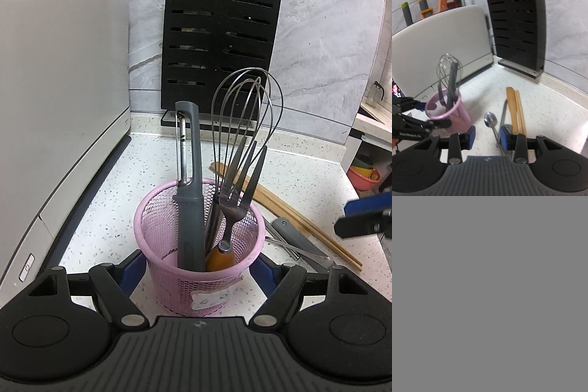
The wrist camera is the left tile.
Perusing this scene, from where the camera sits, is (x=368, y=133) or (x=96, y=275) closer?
(x=96, y=275)

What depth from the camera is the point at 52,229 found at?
0.677 feet

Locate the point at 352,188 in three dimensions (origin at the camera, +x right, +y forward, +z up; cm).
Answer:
(30.2, 36.1, 1.7)

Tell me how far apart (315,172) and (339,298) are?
0.377 meters

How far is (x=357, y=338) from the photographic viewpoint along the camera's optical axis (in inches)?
1.63

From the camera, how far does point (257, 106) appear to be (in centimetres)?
33.2

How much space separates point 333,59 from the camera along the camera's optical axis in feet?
0.957

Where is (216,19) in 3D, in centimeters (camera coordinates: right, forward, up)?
(2.7, 24.6, 25.0)

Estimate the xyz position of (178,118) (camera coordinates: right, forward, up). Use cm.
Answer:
(-1.2, 15.2, 5.5)

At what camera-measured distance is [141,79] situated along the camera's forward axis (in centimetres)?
36.6

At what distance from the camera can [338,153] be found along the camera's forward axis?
403 mm

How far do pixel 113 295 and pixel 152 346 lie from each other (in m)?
0.032

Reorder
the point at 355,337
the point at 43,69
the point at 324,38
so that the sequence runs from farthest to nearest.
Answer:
1. the point at 324,38
2. the point at 43,69
3. the point at 355,337

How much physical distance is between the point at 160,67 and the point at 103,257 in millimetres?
318

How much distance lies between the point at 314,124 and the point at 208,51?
250 millimetres

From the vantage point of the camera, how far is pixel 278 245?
257 mm

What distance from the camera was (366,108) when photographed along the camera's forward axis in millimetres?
1058

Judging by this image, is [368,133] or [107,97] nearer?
[107,97]

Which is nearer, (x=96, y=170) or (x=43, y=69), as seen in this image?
(x=43, y=69)

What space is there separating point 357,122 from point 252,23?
860 millimetres

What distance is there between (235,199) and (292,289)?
8.1cm

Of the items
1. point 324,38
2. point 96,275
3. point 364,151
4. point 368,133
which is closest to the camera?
point 96,275

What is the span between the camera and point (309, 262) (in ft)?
0.776
